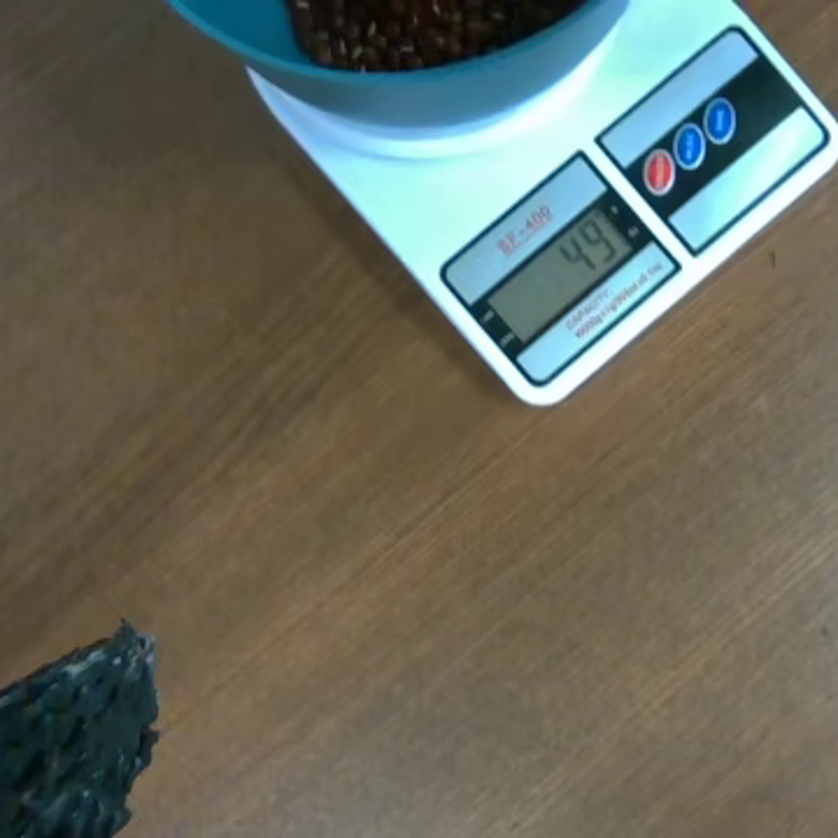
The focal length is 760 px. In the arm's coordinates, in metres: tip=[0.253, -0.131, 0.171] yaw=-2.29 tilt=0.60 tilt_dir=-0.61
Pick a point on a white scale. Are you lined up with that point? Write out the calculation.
White scale: pixel (557, 212)
Going straight down, the gripper lands at: (549, 583)
Gap right in the picture ≈ 0.003 m
Gap up in the picture ≈ 0.130 m
Picture right, in the arm's axes = (cos(yaw), sin(yaw)) = (cos(-2.29), sin(-2.29)) = (-0.659, -0.752)
Picture up, in the arm's axes = (-sin(yaw), cos(yaw)) = (0.752, -0.659)
Move = gap right × picture right + gap up × picture up = 0.003 × (-0.659, -0.752) + 0.130 × (0.752, -0.659) = (0.096, -0.088) m
New position = tip + move = (0.253, -0.131) + (0.096, -0.088) = (0.349, -0.219) m
Distance to move = √(0.096² + (-0.088)²) = 0.130 m
Lined up (within 0.02 m)? 0.130 ≥ 0.02, so no
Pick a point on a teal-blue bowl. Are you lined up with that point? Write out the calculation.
Teal-blue bowl: pixel (455, 94)
Going straight down, the gripper lands at: (549, 583)
Gap right in the picture ≈ -0.024 m
Gap up in the picture ≈ 0.138 m
Picture right, in the arm's axes = (cos(yaw), sin(yaw)) = (cos(-2.29), sin(-2.29)) = (-0.659, -0.752)
Picture up, in the arm's axes = (-sin(yaw), cos(yaw)) = (0.752, -0.659)
Move = gap right × picture right + gap up × picture up = -0.024 × (-0.659, -0.752) + 0.138 × (0.752, -0.659) = (0.120, -0.073) m
New position = tip + move = (0.253, -0.131) + (0.120, -0.073) = (0.373, -0.204) m
Distance to move = √(0.120² + (-0.073)²) = 0.140 m
Lined up (within 0.02 m)? 0.140 ≥ 0.02, so no
